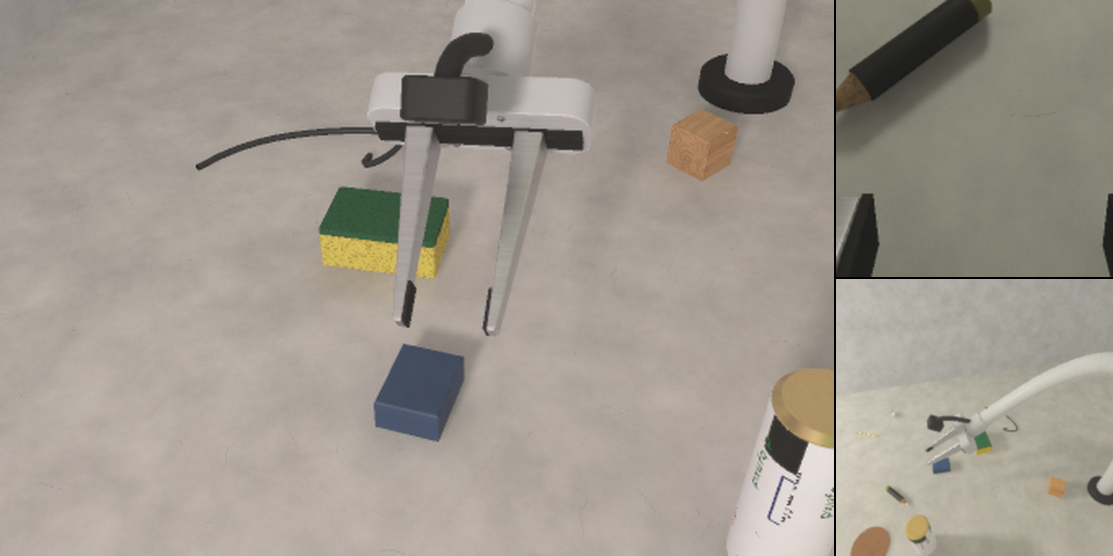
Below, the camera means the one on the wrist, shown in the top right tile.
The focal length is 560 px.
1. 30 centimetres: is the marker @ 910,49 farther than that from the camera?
no
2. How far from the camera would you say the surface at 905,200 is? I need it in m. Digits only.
0.237
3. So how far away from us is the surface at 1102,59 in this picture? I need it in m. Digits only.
0.257
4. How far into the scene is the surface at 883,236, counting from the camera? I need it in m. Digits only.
0.232
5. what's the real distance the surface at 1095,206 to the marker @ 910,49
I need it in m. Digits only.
0.104
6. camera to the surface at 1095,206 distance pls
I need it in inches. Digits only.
9.0
